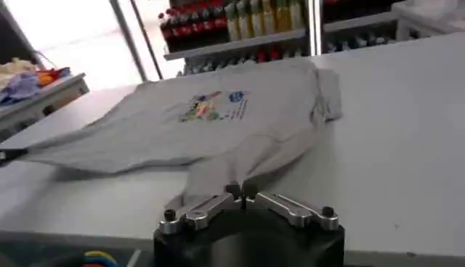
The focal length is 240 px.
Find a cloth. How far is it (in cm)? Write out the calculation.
Position in the image: (229, 122)
Edge pixels: (48, 163), (339, 108)
Span in pixels = √((339 − 48)² + (163 − 108)²) = 296 px
Actual span ≈ 51.6 cm
Distance = focal length × actual span ÷ span in pixels = 240 × 51.6 ÷ 296 = 41.8 cm
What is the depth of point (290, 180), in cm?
29.8
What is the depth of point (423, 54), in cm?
52.9
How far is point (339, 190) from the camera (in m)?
0.27
